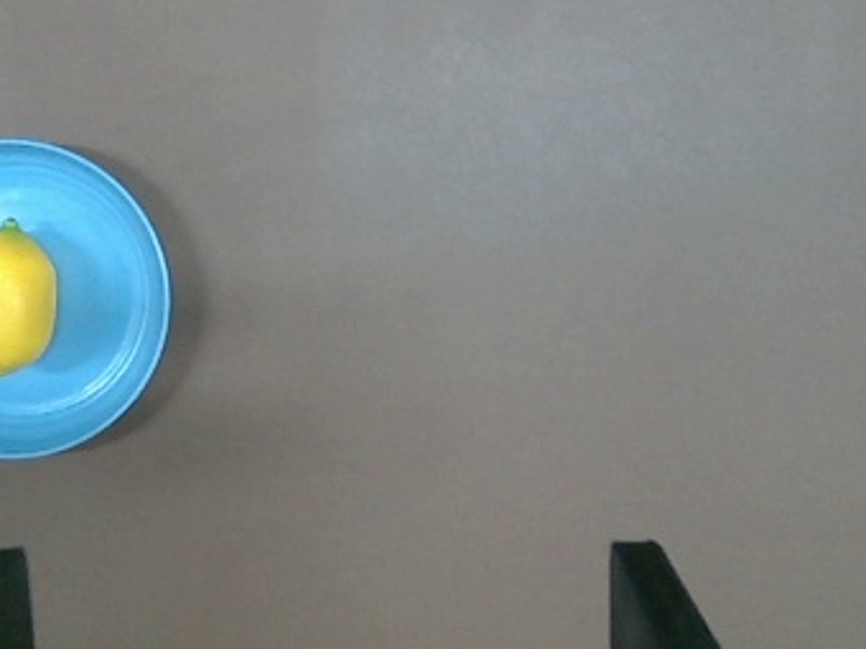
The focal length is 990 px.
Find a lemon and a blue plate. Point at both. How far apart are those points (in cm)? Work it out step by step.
Lemon: at (6, 286), depth ≈ 56.3 cm
Blue plate: at (52, 405), depth ≈ 61.7 cm
Difference across the image ≈ 8.0 cm
Depth difference = 61.7 - 56.3 = 5.4 cm
Total distance = sqrt(difference across the image^2 + depth difference^2) = sqrt(8.0^2 + 5.4^2) = 9.7 cm
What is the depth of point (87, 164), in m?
0.601
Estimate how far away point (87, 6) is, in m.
0.626
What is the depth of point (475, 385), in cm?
63.4
